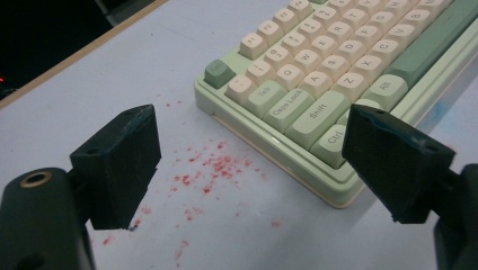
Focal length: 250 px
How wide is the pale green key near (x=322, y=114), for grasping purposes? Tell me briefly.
Measured across, the pale green key near (x=322, y=114) comes to 0.6 inches.
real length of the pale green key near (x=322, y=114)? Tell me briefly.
The longest visible dimension of the pale green key near (x=322, y=114) is 1.6 inches.
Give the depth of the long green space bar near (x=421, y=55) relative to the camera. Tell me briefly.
The long green space bar near (x=421, y=55) sits 5.8 inches from the camera.
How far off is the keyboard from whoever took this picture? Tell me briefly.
Looking through the camera, the keyboard is about 6.3 inches away.
